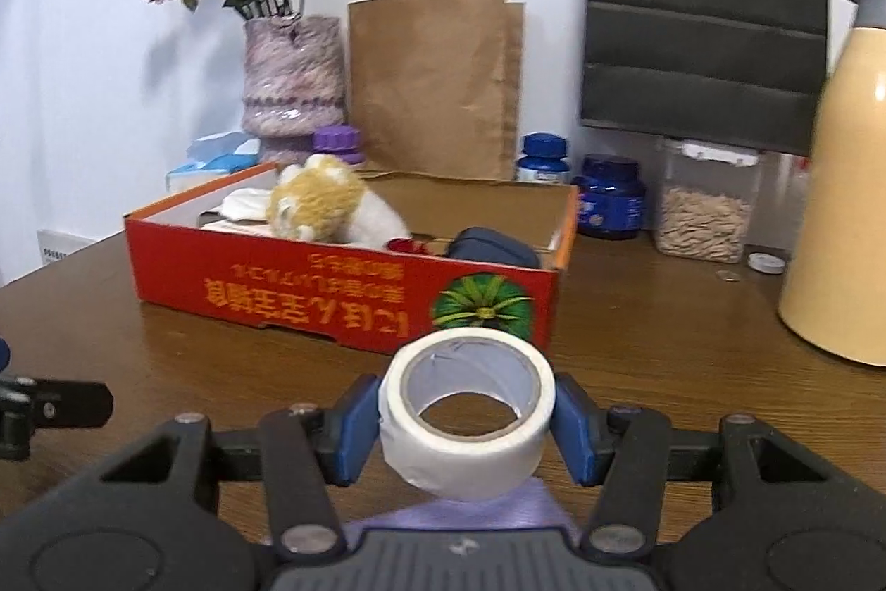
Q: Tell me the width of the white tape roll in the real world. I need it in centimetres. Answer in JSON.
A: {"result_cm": 4.1}
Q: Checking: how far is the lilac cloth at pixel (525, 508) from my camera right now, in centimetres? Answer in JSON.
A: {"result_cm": 20.1}
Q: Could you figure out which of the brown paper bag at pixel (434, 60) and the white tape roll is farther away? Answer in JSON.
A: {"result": "brown paper bag"}
